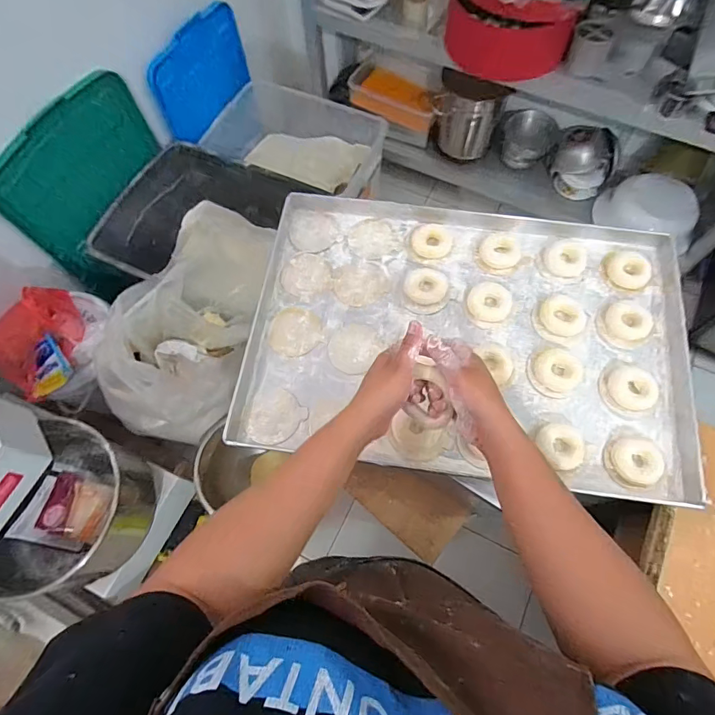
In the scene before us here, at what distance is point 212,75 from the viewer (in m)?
1.42

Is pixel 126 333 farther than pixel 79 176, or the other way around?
pixel 79 176

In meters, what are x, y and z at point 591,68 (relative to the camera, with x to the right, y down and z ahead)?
(0.671, -0.815, 1.209)

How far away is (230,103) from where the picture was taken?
1.50 meters

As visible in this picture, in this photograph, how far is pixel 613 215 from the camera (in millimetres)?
1460

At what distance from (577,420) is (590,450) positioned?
42 millimetres

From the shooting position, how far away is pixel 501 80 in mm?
1328

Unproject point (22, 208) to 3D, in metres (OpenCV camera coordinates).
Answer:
(-0.830, -0.364, 1.091)

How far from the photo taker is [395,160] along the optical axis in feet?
5.61

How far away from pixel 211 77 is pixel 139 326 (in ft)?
3.15

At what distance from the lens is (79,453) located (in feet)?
3.50

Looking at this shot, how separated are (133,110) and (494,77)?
3.497ft

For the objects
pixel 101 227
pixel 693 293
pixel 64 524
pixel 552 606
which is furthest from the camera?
pixel 693 293

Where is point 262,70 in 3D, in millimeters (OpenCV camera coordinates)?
(-348, -1068, 1646)

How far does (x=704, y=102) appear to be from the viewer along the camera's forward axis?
1.11m

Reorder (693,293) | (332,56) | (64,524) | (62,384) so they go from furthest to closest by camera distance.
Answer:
(332,56) → (693,293) → (62,384) → (64,524)

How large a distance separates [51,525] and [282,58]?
173.9cm

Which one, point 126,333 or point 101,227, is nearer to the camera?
point 126,333

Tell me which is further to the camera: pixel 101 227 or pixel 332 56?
pixel 332 56

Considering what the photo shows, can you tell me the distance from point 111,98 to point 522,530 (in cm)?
138.5

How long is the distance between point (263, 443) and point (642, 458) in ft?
1.58

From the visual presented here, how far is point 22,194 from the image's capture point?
3.534 ft

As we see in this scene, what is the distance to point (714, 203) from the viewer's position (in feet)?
4.54
